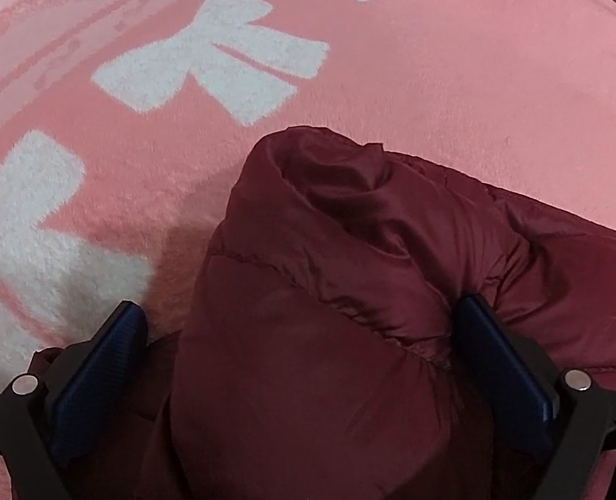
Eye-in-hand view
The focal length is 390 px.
Prompt: So how far away from us is the surface at (419, 243) in this picture, in centimeters? Number only.
Response: 10.7

Prompt: Camera distance of the surface at (480, 419), in centimeters? Number only.
Response: 9.2

Prompt: Which is nearer in depth, the surface at (60, 119) or the surface at (228, 254)?
Response: surface at (228, 254)

Prompt: i need the depth for the surface at (271, 57)
Answer in centimeters. Number only.
Response: 18.0

Prompt: Checking: how far is the surface at (363, 188) from my camera right now, in centimeters? Number only.
Response: 10.7

Prompt: I want to know how far the surface at (209, 180) is from the camera. Answer in centimeters. Number only.
Response: 14.1

Prompt: What is the Euclidean distance between the surface at (209, 180) and the surface at (60, 119), in centimeters? Number only.
Response: 7.9

